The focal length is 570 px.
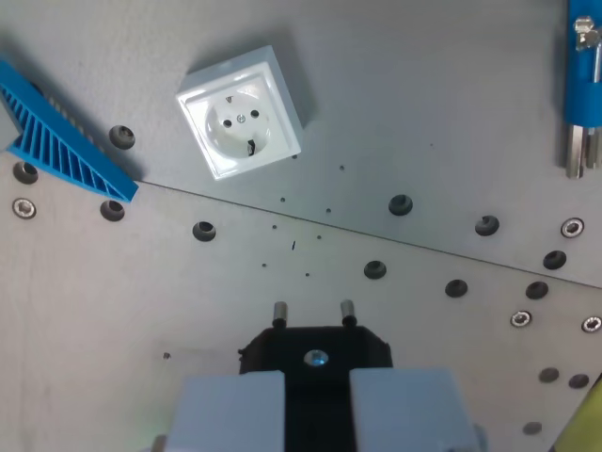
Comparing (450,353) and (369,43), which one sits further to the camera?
(450,353)

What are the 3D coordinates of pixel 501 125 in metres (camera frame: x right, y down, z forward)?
(0.142, -0.075, 0.407)

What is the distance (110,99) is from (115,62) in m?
0.026

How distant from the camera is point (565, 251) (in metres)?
0.459

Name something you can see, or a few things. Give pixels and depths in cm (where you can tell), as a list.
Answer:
- white socket (240, 122): 37.2 cm
- grey metal plate (423, 104): 39.9 cm
- black plug (314, 350)
- blue ribbed wedge (58, 141): 38.7 cm

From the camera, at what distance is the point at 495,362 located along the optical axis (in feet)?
1.685

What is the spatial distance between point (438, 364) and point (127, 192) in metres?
0.302

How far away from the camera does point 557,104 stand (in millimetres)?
401

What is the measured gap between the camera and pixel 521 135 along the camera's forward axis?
1.348 ft

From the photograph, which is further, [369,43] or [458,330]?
[458,330]

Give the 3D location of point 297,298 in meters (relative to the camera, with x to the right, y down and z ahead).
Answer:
(0.000, 0.054, 0.479)

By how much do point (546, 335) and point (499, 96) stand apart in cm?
22.1

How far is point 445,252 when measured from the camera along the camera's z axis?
0.459 m

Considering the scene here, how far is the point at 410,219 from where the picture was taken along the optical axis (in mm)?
443

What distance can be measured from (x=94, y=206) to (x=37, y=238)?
2.20 inches

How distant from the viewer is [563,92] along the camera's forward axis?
1.302ft

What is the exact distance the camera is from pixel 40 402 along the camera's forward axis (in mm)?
538

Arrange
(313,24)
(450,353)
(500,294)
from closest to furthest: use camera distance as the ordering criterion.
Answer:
(313,24), (500,294), (450,353)
